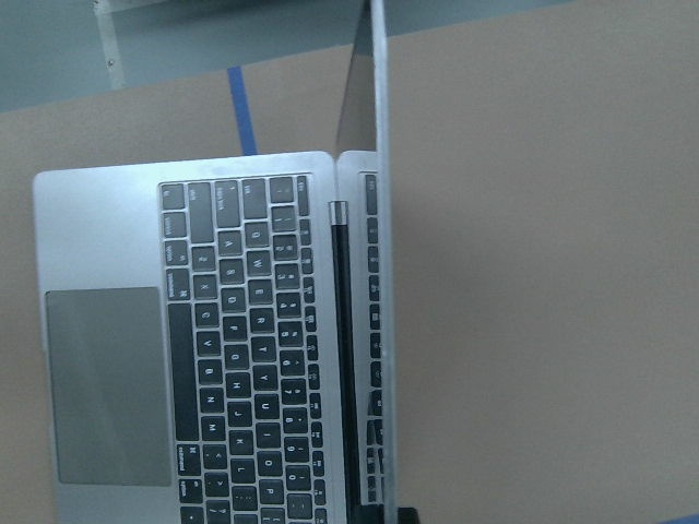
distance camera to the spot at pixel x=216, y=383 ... 34 centimetres
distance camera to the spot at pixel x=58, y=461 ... 35 centimetres
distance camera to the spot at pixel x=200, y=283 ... 34 centimetres
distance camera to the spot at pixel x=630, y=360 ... 36 centimetres
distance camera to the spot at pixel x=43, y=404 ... 35 centimetres
